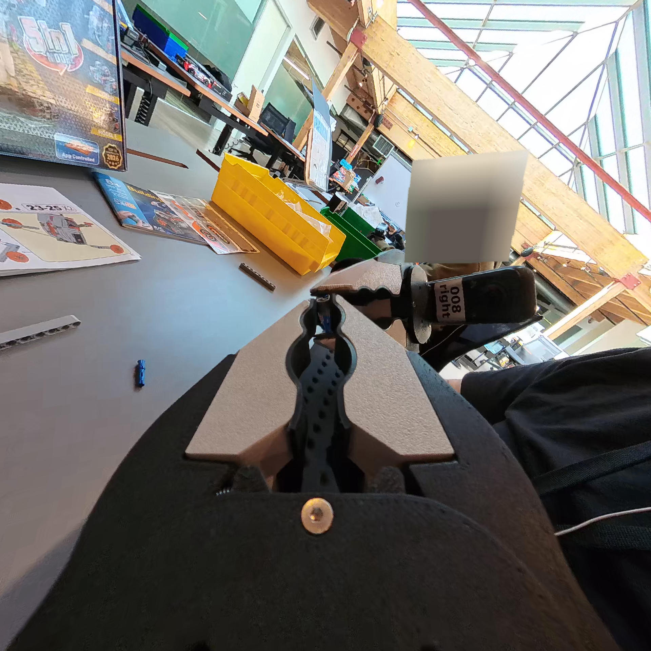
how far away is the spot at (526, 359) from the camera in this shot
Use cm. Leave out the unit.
437.8
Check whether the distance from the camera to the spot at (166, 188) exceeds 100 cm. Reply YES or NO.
NO
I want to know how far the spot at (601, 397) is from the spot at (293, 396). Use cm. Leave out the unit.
32.5
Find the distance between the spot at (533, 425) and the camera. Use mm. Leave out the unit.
273
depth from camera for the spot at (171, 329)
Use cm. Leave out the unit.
27.9
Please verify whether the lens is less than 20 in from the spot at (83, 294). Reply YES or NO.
YES
